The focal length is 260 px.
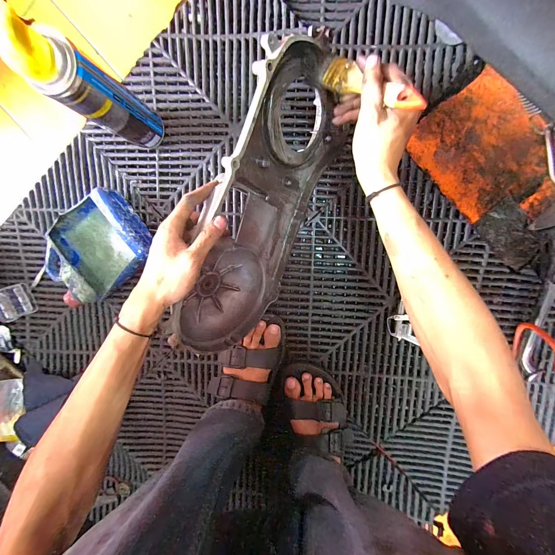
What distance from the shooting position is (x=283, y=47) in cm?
28.9

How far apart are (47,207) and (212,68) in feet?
1.330

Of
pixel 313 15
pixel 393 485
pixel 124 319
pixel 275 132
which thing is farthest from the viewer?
pixel 393 485

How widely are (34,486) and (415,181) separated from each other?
611mm

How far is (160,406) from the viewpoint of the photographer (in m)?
0.549

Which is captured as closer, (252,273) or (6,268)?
(252,273)

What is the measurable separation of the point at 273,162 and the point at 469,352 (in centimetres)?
33.0

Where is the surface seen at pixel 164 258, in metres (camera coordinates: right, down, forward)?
(-0.127, -0.021, 0.296)

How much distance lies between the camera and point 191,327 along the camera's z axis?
1.391 feet

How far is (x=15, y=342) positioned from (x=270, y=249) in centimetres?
56.8

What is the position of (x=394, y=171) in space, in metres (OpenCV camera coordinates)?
(0.143, -0.130, 0.323)

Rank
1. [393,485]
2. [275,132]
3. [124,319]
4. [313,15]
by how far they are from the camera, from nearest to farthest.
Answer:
[124,319] < [275,132] < [313,15] < [393,485]

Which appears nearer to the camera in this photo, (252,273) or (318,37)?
(318,37)

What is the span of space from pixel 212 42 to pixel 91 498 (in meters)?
0.660

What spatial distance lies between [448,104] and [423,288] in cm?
33.5

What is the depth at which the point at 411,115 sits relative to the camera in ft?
0.961

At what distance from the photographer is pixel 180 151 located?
47.6cm

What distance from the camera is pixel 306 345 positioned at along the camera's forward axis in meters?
0.499

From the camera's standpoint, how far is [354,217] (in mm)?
460

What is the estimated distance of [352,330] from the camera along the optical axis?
0.491 metres

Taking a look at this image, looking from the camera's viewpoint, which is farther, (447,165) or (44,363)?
(44,363)

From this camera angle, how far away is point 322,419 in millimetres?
470

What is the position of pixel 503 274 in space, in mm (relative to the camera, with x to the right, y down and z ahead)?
(384, -6, 449)
